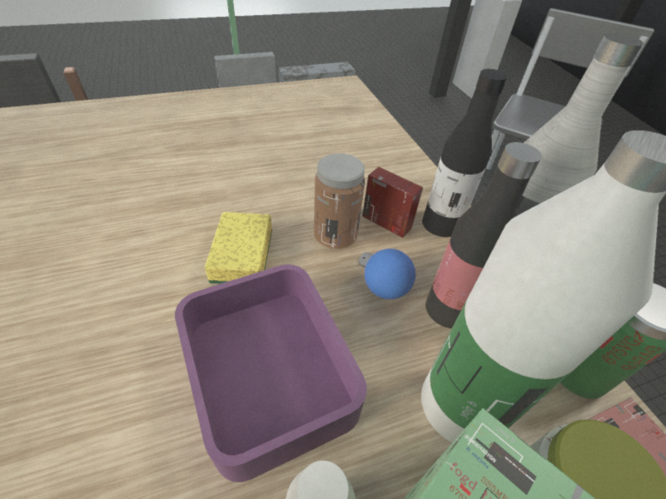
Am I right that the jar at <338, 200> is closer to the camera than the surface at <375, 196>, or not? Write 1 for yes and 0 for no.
1
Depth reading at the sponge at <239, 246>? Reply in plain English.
From the lens, the sponge at <239, 246> is about 50.4cm away.
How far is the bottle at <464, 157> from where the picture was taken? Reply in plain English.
The bottle at <464, 157> has a depth from the camera of 48.4cm.
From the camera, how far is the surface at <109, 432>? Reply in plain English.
Seen from the camera, the surface at <109, 432> lies at a depth of 37.2cm.
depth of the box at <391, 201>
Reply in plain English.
The scene depth at the box at <391, 201> is 54.8cm.
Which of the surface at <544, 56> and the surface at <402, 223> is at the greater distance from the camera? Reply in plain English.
Between the surface at <402, 223> and the surface at <544, 56>, the one that lies farther from the camera is the surface at <544, 56>.
